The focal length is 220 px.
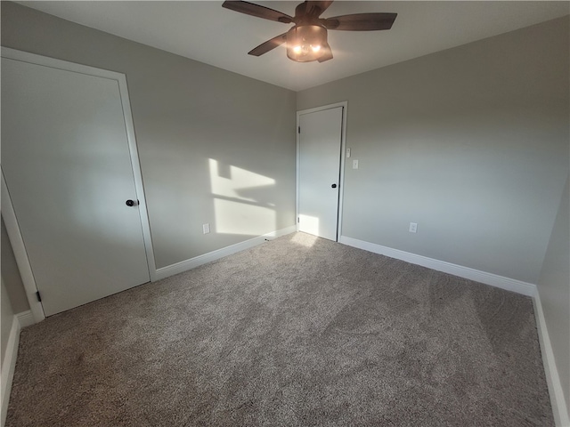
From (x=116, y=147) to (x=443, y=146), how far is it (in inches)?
126

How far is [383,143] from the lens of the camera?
277 centimetres

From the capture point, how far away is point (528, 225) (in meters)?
2.01

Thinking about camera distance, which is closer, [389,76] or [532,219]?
[532,219]

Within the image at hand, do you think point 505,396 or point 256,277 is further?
point 256,277

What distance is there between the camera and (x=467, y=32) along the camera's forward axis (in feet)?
6.19

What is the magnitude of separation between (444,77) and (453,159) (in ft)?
2.69

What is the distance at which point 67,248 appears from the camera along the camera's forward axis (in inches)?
74.9

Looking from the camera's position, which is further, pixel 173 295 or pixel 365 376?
pixel 173 295

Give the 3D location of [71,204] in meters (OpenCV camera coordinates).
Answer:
(-1.78, -0.08, 1.87)

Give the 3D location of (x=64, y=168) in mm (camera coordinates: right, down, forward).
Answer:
(-1779, -363, 1805)

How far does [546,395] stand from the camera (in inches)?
48.6

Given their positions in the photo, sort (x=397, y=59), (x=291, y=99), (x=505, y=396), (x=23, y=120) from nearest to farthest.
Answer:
(x=505, y=396) → (x=23, y=120) → (x=397, y=59) → (x=291, y=99)

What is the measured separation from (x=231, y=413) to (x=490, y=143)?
2931mm

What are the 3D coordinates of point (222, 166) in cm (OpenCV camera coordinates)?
(-78, -58, 278)

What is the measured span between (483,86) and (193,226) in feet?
10.7

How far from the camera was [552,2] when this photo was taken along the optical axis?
1.52 m

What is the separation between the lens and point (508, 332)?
1.67 metres

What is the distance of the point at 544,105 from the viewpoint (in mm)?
1829

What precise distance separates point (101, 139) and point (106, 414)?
1.97m

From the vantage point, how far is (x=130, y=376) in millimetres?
1369

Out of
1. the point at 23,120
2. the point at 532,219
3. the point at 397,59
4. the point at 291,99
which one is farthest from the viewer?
the point at 291,99

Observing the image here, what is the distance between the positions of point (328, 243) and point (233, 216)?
148cm
